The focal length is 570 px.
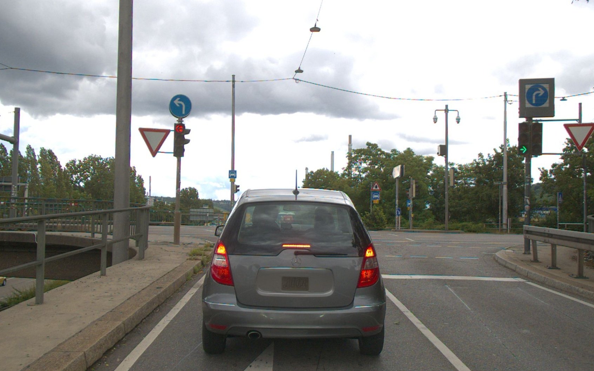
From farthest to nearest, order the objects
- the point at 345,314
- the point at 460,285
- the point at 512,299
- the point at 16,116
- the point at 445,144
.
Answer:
the point at 16,116, the point at 445,144, the point at 460,285, the point at 512,299, the point at 345,314

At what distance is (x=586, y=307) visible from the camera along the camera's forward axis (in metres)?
8.10

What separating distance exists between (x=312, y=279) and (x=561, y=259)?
10856mm

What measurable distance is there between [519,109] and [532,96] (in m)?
0.43

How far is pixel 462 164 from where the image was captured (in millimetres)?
60652

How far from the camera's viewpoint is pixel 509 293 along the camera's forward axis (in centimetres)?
931

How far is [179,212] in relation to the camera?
40802mm

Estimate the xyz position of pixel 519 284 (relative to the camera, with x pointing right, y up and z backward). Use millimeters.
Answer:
(4136, -1750, -10452)

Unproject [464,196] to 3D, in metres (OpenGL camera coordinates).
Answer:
(15.44, -0.97, -52.07)

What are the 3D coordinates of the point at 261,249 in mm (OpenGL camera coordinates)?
(-326, -558, -5160)

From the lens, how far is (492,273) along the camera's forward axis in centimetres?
1195

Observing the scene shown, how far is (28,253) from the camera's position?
18.0 m

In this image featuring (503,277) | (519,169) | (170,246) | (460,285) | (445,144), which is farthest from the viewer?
(519,169)

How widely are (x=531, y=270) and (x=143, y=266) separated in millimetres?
7727

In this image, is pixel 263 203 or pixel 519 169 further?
pixel 519 169

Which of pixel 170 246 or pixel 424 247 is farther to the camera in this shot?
pixel 424 247

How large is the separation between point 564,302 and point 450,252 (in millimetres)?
8359

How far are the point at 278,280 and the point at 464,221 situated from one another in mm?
48908

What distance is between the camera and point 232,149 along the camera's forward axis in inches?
1823

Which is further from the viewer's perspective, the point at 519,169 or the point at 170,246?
the point at 519,169

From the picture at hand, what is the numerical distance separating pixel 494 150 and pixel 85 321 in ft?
163

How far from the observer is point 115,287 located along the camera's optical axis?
26.2ft

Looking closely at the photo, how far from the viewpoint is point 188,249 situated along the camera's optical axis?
1393cm
